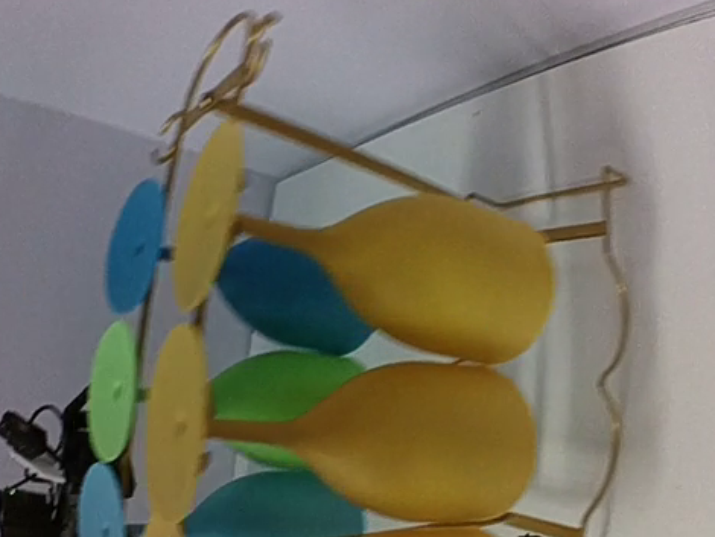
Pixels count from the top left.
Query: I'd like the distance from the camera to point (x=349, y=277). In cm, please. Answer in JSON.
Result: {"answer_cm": 21.7}
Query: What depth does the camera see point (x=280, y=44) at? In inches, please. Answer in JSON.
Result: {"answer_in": 22.5}
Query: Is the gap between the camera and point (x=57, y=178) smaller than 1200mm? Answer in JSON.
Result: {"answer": true}
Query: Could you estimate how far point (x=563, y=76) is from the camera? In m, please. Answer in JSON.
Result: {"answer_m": 0.481}
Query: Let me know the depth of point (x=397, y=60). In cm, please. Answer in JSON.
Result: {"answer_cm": 57.8}
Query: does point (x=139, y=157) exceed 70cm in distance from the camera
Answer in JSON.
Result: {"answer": true}
